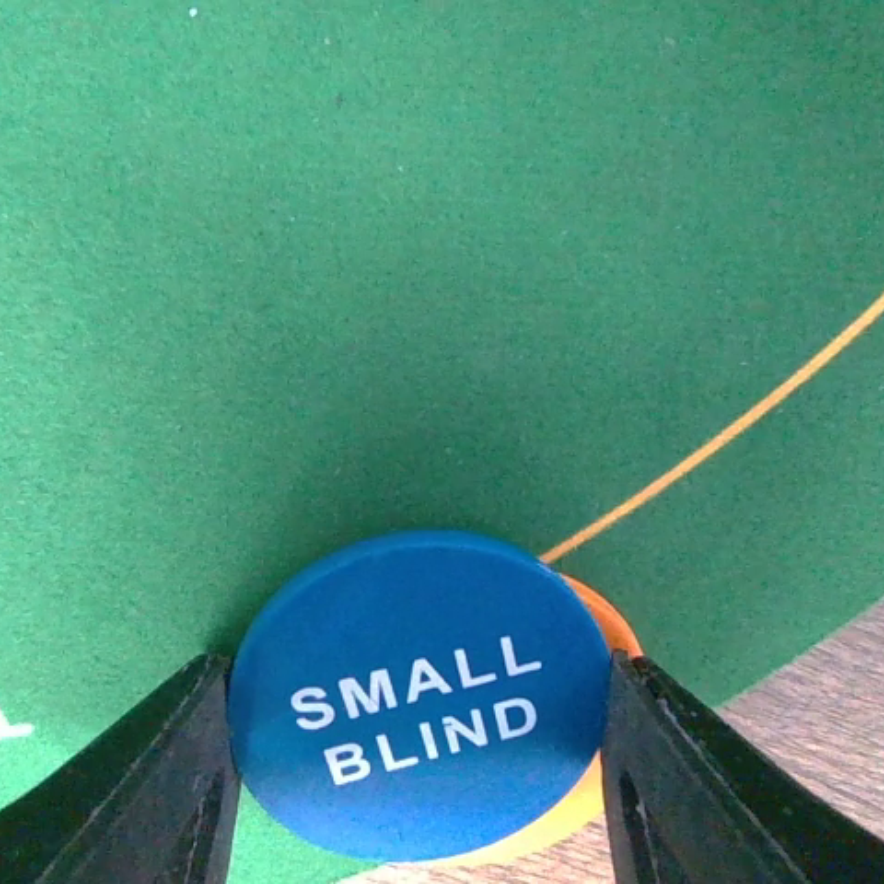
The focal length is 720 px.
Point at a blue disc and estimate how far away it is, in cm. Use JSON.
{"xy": [420, 682], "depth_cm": 8.7}
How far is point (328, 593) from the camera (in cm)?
8.5
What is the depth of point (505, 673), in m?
0.09
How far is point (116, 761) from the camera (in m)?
0.07
